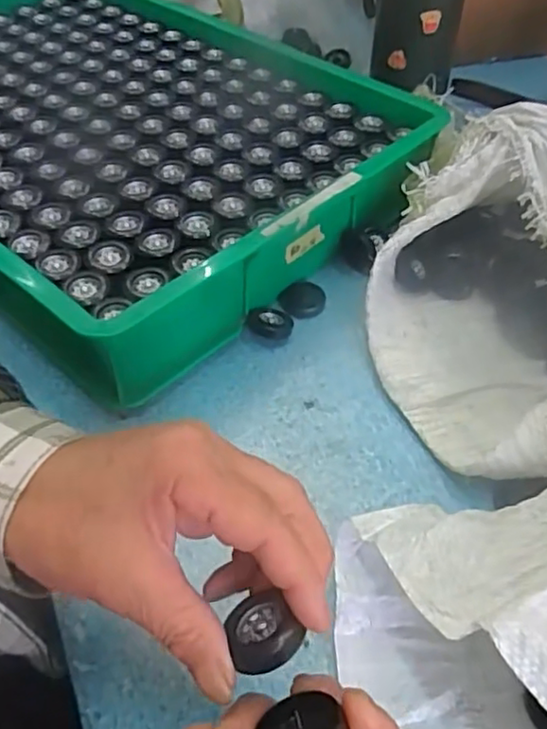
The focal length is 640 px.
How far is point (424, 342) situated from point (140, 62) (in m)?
0.412

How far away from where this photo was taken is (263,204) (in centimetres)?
47.0

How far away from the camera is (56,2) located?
28.50 inches

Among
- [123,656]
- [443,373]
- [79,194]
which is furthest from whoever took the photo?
[79,194]

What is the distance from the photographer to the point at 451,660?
31.4 cm

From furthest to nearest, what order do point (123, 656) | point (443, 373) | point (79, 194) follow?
point (79, 194), point (443, 373), point (123, 656)

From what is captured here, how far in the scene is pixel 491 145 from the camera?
1.519 feet

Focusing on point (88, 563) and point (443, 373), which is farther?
point (443, 373)

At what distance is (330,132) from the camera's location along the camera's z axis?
53.3cm

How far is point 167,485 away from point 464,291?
339 mm

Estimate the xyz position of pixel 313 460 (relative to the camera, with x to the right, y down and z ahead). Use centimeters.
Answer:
(2.5, 5.8, 39.4)

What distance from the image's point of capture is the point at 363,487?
0.382m

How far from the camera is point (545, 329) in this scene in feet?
1.454

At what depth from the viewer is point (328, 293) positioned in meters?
0.488

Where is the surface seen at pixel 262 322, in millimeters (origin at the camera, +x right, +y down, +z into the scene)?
(-7, -31, 456)

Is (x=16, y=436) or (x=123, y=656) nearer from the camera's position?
(x=16, y=436)

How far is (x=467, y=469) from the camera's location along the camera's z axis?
1.201 ft

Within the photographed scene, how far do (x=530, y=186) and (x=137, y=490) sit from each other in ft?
1.153

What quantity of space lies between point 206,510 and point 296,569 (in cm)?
3.8

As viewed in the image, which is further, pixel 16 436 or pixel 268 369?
pixel 268 369

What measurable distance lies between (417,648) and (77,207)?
0.363 m

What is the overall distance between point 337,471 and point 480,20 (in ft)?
1.889

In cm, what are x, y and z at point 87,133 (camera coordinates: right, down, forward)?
(-15.5, -19.5, 53.4)
